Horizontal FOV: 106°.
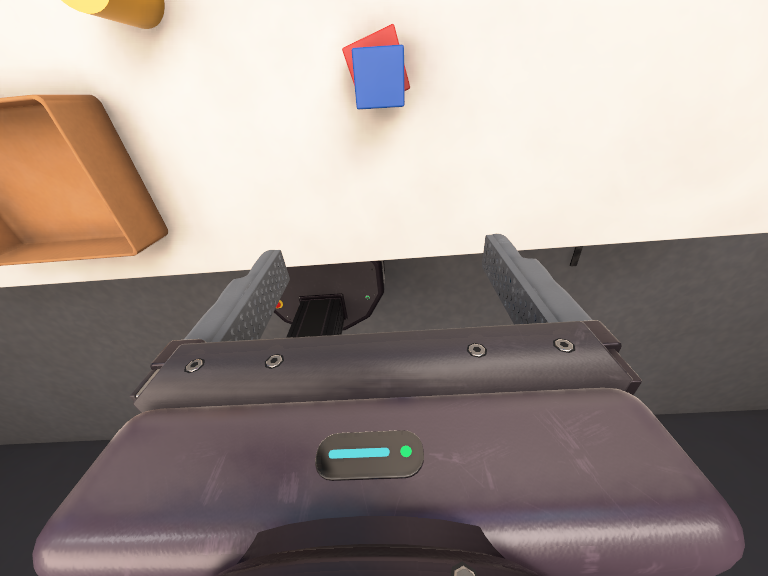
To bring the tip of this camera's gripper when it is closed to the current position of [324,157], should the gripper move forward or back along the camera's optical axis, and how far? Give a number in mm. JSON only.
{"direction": "forward", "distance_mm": 265}

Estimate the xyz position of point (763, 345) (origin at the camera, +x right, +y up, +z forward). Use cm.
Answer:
(221.0, -33.5, 168.6)

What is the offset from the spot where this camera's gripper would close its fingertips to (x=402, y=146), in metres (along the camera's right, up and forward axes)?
(0.027, 0.188, 0.257)

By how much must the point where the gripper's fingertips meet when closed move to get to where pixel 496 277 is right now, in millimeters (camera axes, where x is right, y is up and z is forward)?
(55, -12, -23)

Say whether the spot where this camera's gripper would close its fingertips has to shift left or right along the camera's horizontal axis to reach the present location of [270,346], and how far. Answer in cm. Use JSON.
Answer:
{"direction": "left", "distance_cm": 3.0}

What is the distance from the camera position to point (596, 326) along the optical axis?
0.294 ft

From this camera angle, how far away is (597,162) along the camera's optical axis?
0.432m

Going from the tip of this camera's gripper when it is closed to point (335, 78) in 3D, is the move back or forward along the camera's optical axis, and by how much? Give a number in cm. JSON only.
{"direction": "forward", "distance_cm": 21.2}

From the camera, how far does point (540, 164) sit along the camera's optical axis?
434 millimetres

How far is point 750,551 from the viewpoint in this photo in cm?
145.4

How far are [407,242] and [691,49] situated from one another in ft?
1.408

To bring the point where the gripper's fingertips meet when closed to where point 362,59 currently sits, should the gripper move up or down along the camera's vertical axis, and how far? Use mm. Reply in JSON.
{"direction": "up", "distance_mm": 202}

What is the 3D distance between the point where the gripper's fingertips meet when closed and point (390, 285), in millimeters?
1289

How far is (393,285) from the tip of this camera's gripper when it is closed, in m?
1.289

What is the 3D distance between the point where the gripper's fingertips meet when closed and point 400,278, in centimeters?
126.8

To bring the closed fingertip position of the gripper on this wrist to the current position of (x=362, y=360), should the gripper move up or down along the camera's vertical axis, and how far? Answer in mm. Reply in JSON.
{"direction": "down", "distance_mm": 35}

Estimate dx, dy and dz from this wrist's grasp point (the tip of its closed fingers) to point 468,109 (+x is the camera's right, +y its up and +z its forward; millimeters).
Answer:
(116, 226, 231)

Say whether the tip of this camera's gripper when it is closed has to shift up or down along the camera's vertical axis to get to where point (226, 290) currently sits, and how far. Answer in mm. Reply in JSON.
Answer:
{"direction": "down", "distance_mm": 18}

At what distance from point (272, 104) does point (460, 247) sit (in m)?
0.356

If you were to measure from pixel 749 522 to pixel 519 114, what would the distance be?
2.578 m
